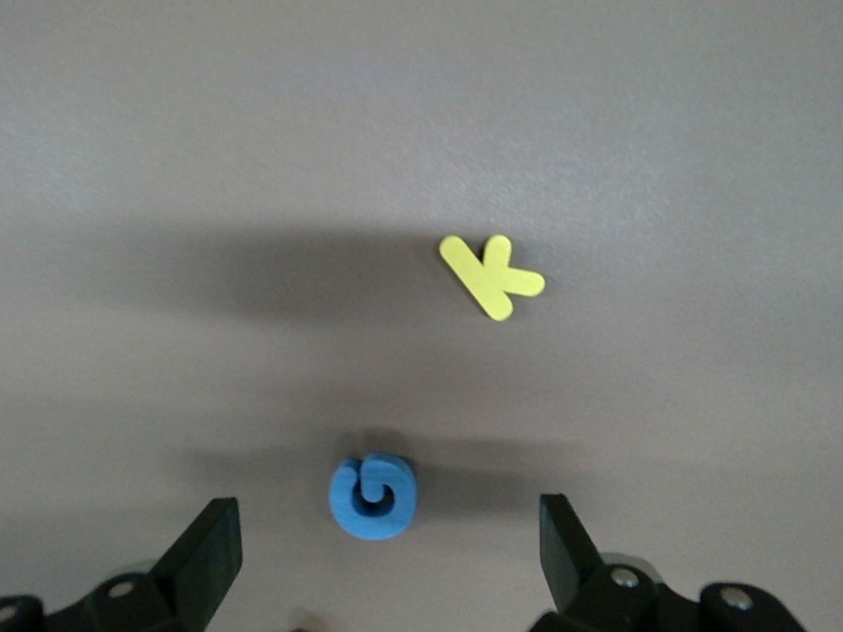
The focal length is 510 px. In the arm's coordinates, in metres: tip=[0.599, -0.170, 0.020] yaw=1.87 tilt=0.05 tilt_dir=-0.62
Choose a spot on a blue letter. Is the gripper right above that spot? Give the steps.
Blue letter: at (373, 495)
Going straight down, the gripper lands at: (395, 476)
Error right in the picture ≈ -0.009 m
Error up in the picture ≈ -0.008 m
Picture right, in the arm's axes = (cos(yaw), sin(yaw)) = (cos(1.87), sin(1.87)) = (-0.295, 0.956)
Picture up, in the arm's axes = (-sin(yaw), cos(yaw)) = (-0.956, -0.295)
Move = error right × picture right + error up × picture up = -0.009 × (-0.295, 0.956) + (-0.008) × (-0.956, -0.295) = (0.010, -0.006) m
Goal = tip + move = (0.599, -0.170) + (0.010, -0.006) = (0.609, -0.176) m
Length of the move = √(0.010² + (-0.006)²) = 0.012 m
Lined up (within 0.02 m)? 0.012 < 0.02, so yes
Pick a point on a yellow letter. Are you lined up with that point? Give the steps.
Yellow letter: at (491, 271)
Going straight down, the gripper lands at: (395, 476)
Error right in the picture ≈ 0.033 m
Error up in the picture ≈ 0.073 m
Picture right, in the arm's axes = (cos(yaw), sin(yaw)) = (cos(1.87), sin(1.87)) = (-0.295, 0.956)
Picture up, in the arm's axes = (-sin(yaw), cos(yaw)) = (-0.956, -0.295)
Move = error right × picture right + error up × picture up = 0.033 × (-0.295, 0.956) + 0.073 × (-0.956, -0.295) = (-0.080, 0.010) m
Goal = tip + move = (0.599, -0.170) + (-0.080, 0.010) = (0.519, -0.160) m
Length of the move = √((-0.080)² + 0.010²) = 0.081 m
Lined up (within 0.02 m)? 0.081 ≥ 0.02, so no
